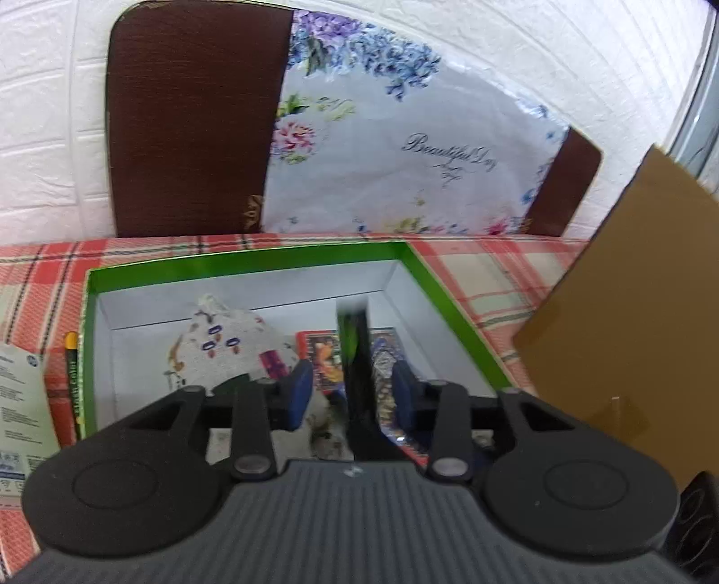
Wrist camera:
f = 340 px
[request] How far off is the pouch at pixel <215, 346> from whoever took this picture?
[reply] 0.176 metres
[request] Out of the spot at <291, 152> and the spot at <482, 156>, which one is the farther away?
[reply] The spot at <482, 156>
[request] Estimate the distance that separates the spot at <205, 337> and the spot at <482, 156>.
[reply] 0.421 metres
